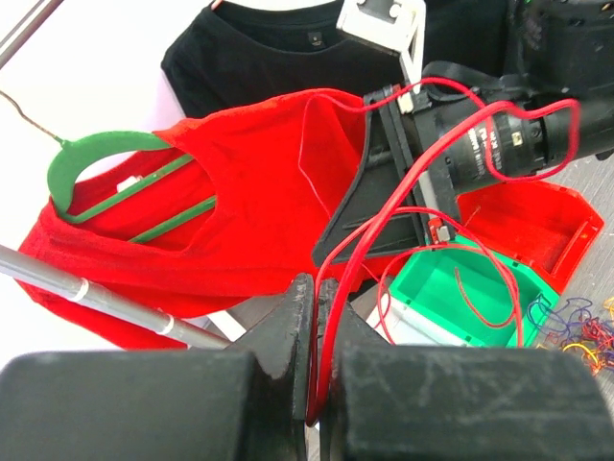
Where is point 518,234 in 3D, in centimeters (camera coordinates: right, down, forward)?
(31.4, 0.6, 60.3)

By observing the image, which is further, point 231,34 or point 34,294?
point 231,34

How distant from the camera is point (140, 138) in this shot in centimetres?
32.8

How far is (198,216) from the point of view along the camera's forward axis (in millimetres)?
428

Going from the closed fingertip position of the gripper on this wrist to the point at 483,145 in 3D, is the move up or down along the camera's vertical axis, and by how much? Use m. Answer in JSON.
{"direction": "up", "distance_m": 0.067}

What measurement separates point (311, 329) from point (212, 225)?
34.1cm

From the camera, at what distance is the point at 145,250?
434 millimetres

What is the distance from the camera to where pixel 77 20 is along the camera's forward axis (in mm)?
459

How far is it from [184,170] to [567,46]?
0.30 m

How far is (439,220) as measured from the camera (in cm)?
23.9

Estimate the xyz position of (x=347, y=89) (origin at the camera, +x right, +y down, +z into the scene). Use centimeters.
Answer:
(4.8, -16.3, 48.0)

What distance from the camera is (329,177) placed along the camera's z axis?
15.51 inches

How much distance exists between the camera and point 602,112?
8.39 inches

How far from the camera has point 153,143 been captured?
1.089 feet

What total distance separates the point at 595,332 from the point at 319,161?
412 mm

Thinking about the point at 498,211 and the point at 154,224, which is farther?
the point at 498,211

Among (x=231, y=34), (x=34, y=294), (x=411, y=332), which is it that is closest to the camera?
(x=34, y=294)

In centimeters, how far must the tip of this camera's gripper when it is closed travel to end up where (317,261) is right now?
14.4

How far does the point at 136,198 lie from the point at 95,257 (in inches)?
3.30

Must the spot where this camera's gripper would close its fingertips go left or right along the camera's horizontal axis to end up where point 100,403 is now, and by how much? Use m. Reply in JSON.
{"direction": "left", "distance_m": 0.018}

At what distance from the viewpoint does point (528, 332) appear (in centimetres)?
50.8

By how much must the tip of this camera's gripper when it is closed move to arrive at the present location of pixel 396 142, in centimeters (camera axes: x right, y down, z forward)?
(5.0, -6.9, 8.9)

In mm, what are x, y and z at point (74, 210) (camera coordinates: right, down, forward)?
(-215, -18, 388)

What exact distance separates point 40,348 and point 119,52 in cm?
41.8

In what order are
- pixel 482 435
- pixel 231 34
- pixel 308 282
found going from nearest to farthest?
pixel 482 435
pixel 308 282
pixel 231 34

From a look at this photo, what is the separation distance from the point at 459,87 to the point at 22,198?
500 millimetres

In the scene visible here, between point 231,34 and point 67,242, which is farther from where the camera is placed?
point 231,34
